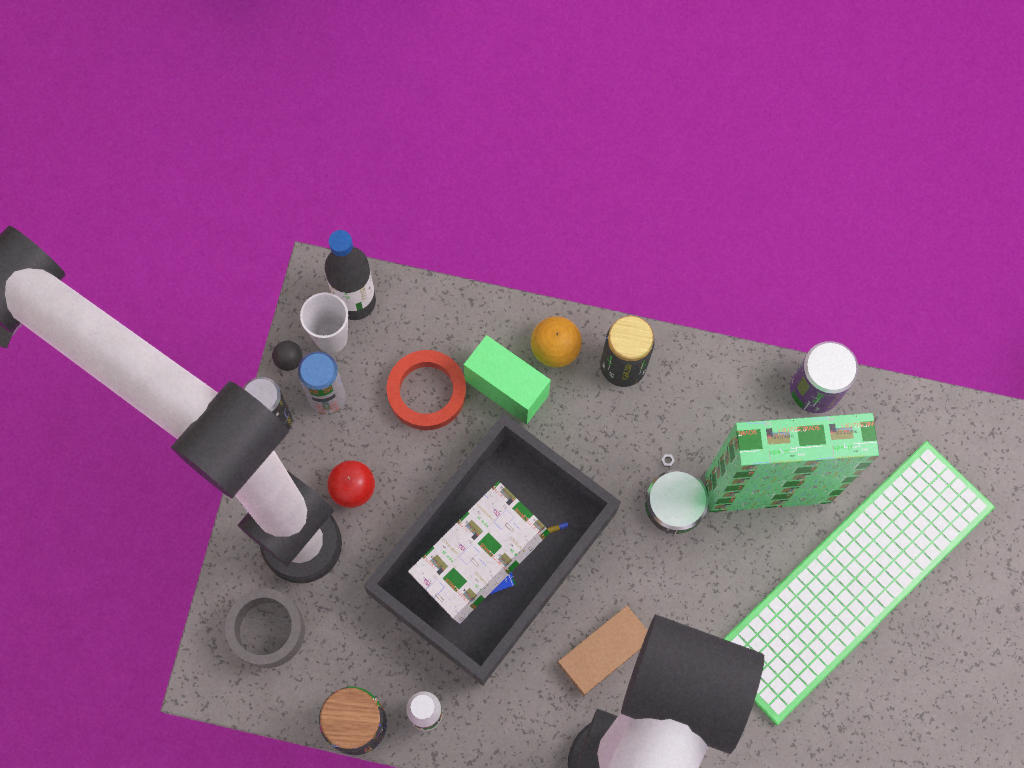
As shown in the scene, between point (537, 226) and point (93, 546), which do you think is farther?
point (537, 226)

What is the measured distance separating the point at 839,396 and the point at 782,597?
0.285m

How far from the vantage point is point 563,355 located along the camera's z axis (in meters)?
2.129

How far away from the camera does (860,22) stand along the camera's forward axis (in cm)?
319.1

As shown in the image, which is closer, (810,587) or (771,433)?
(771,433)

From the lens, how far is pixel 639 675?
4.286 feet

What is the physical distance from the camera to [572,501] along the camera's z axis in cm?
212.3

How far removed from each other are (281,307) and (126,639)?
3.014 ft

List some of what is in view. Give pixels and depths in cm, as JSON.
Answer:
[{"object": "box", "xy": [604, 650], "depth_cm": 204.4}, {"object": "cup", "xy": [326, 321], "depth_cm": 218.1}]

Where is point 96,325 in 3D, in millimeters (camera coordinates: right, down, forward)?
(-448, -63, 1651)

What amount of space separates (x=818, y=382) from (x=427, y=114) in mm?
1322

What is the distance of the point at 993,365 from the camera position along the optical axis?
2982 millimetres

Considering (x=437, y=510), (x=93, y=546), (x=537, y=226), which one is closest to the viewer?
(x=437, y=510)

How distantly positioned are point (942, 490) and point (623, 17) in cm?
144.7

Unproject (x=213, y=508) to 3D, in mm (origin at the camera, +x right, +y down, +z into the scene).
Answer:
(-562, 234, 2879)

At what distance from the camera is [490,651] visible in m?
2.063

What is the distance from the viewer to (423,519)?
6.693ft

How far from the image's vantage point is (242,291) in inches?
118.22
